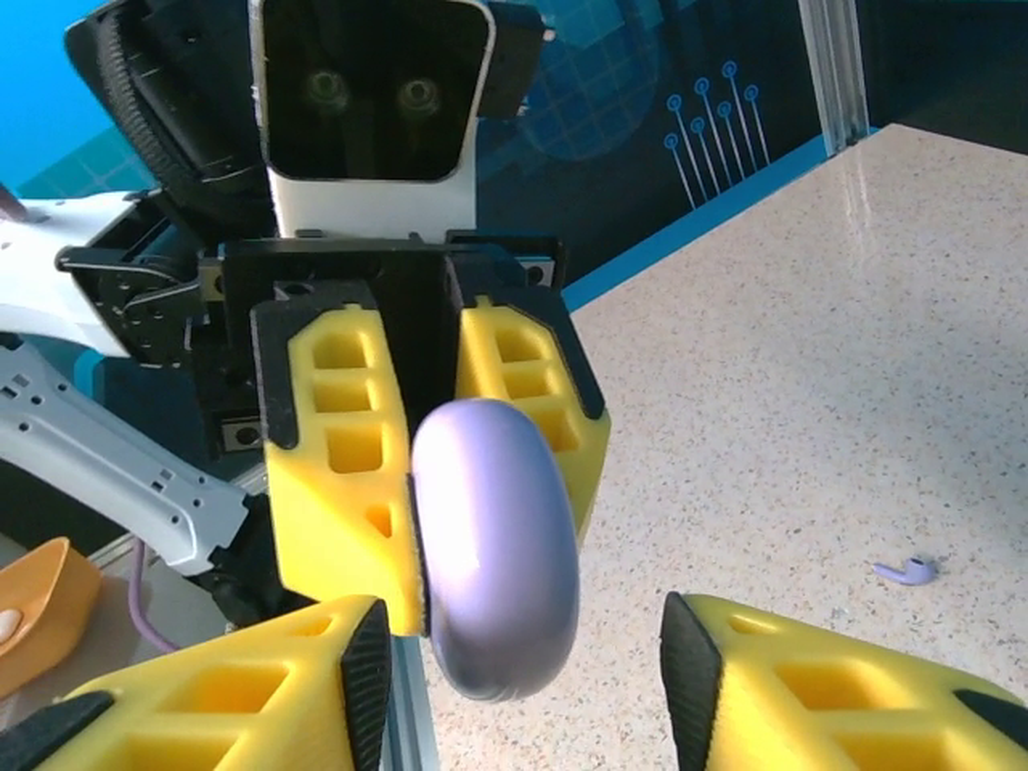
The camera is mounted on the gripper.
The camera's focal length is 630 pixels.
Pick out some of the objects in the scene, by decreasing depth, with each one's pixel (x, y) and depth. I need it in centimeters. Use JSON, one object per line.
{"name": "orange plastic container", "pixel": [55, 588], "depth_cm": 70.9}
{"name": "purple earbud", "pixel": [917, 571], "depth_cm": 37.2}

